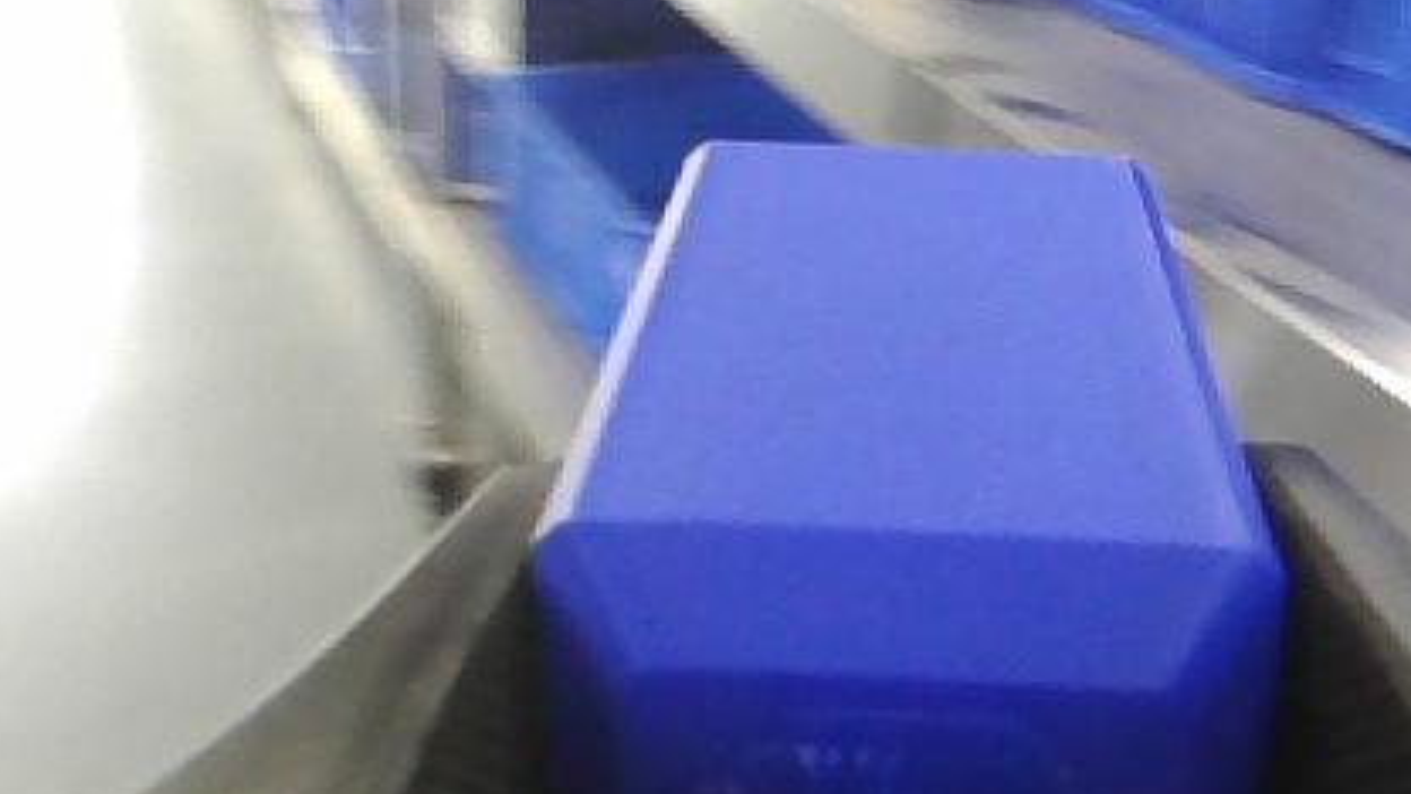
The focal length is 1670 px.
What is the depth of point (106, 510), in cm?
216.4
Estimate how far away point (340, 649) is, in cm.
9.2
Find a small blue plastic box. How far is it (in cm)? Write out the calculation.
Pixel: (903, 425)
Edges: (537, 587), (1283, 587)
Span in pixels = 1283 - 537 = 746 px
Real span ~ 4.4 cm
Distance = focal length * real span / span in pixels = 1670 * 4.4 / 746 = 9.8 cm
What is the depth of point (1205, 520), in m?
0.10
